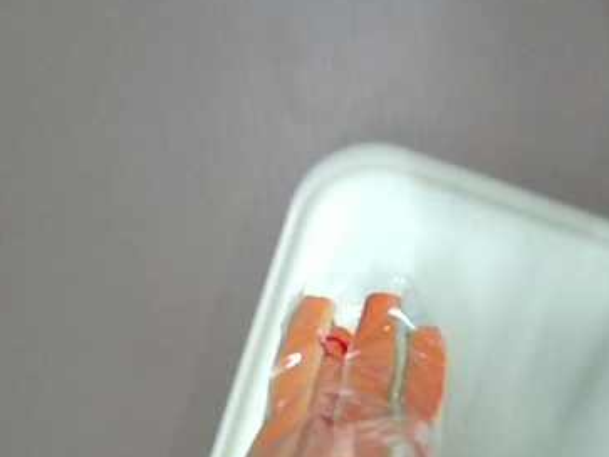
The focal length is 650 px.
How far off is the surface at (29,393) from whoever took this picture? About 0.281 metres.
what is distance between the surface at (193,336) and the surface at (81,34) About 0.127 metres.
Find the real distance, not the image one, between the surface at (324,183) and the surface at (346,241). About 0.024 metres.
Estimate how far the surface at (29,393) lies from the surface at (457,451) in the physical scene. About 0.179 metres.
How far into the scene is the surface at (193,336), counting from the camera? About 0.270 metres.
